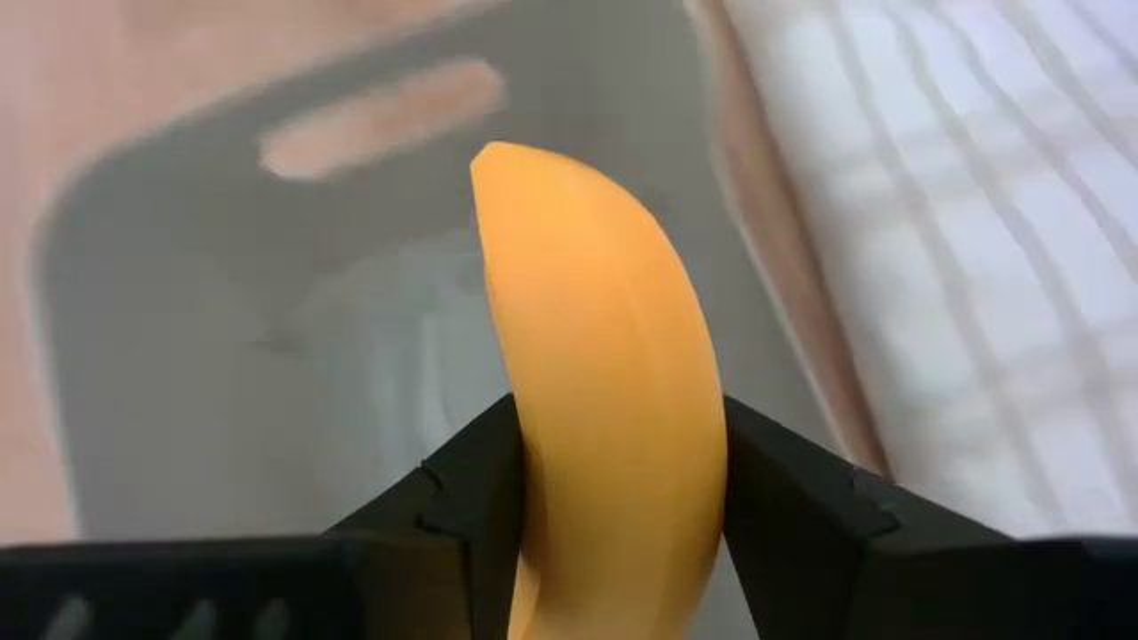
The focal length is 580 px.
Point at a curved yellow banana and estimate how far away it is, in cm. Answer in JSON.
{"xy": [594, 304], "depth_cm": 7.9}
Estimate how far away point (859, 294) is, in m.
0.151
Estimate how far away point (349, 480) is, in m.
0.175
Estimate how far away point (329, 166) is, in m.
0.195
